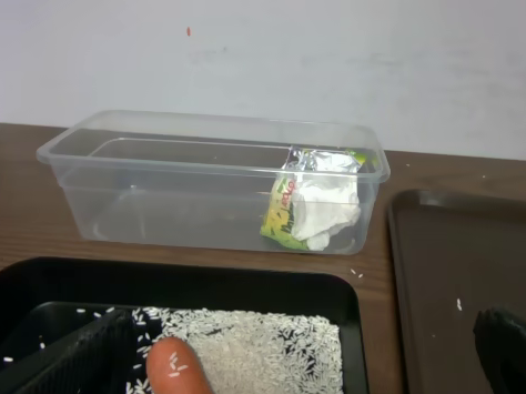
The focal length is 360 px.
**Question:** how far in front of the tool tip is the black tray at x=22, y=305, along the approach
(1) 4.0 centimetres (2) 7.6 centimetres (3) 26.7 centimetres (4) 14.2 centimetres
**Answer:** 4

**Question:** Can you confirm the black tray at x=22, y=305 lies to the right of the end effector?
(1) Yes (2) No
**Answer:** 2

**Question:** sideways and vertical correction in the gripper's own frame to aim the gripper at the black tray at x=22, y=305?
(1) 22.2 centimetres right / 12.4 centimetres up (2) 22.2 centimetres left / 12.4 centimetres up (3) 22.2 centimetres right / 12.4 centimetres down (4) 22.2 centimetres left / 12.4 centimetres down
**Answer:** 4

